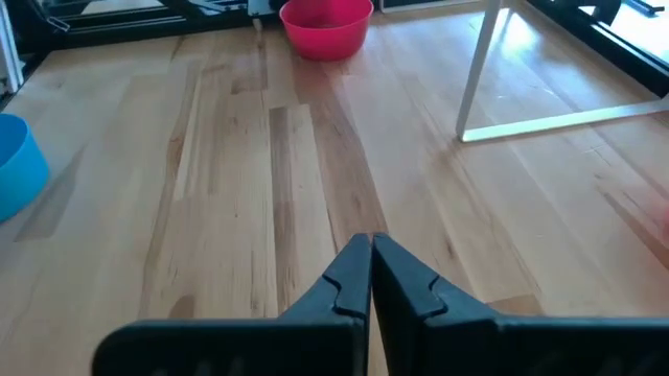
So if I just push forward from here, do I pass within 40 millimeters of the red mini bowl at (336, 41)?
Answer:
no
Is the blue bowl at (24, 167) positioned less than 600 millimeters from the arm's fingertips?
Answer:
yes
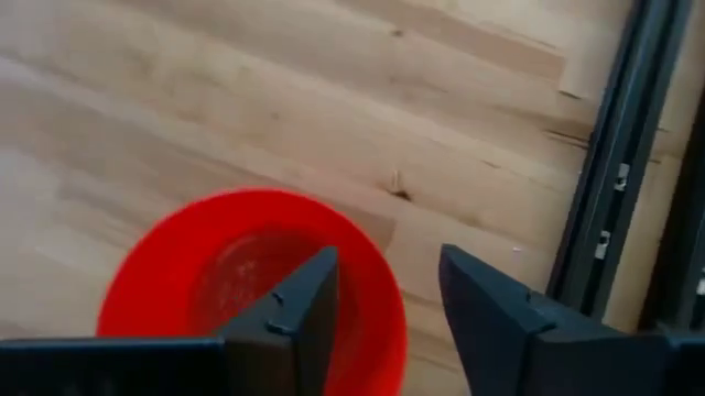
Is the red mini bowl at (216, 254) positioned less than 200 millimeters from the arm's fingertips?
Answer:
yes
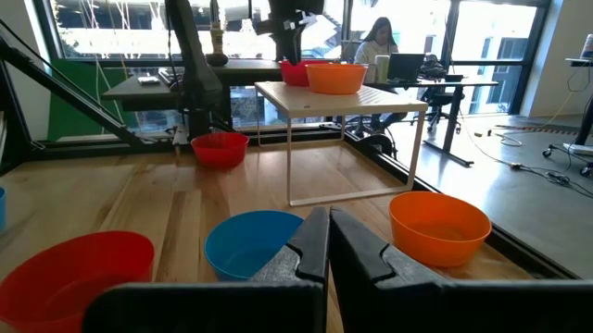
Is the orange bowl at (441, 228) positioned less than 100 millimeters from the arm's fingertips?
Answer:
no
